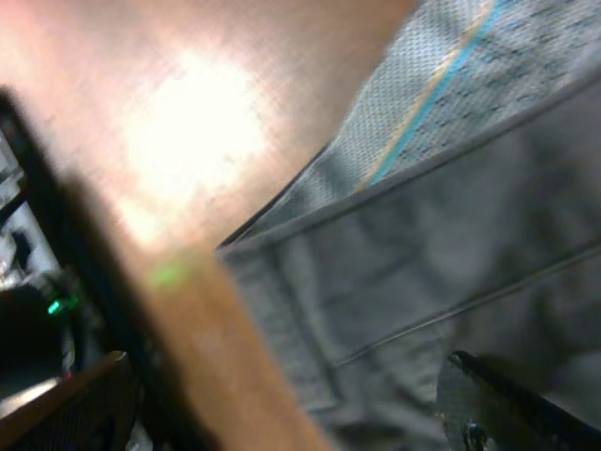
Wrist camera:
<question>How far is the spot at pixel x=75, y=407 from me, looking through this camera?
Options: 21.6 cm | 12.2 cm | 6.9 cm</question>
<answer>6.9 cm</answer>
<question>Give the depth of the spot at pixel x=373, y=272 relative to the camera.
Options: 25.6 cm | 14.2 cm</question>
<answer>14.2 cm</answer>
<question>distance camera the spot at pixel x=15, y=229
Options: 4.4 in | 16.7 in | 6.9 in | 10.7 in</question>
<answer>10.7 in</answer>
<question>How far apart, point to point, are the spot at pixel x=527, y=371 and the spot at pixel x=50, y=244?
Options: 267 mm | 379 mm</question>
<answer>267 mm</answer>
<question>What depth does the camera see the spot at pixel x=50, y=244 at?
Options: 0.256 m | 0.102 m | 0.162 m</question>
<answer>0.256 m</answer>
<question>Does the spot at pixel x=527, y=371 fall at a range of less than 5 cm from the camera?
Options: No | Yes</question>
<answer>No</answer>
